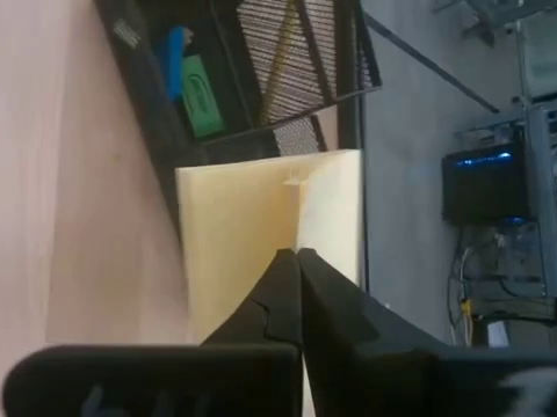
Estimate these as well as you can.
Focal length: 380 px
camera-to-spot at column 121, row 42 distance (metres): 0.21
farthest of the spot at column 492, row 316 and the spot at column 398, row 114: spot at column 492, row 316
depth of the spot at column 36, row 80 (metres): 0.18
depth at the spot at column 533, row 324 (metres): 2.45
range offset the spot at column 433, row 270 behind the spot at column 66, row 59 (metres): 2.08
